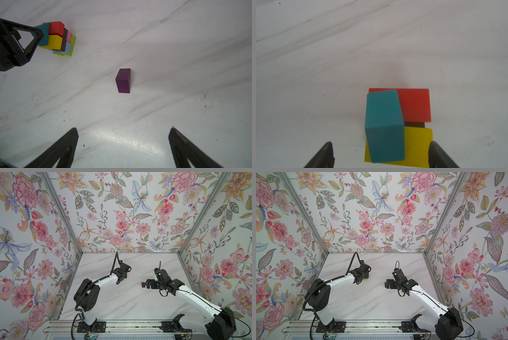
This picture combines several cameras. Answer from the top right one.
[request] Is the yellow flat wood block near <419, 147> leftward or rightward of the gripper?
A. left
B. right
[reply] B.
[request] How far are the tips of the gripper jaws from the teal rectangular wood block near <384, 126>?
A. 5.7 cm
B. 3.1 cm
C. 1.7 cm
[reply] C.
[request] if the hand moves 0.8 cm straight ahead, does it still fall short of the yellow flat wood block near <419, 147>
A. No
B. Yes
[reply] B.
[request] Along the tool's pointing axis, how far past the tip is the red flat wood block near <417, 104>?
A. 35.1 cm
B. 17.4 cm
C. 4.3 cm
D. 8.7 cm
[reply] C.
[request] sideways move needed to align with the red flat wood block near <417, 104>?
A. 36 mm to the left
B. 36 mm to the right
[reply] B.
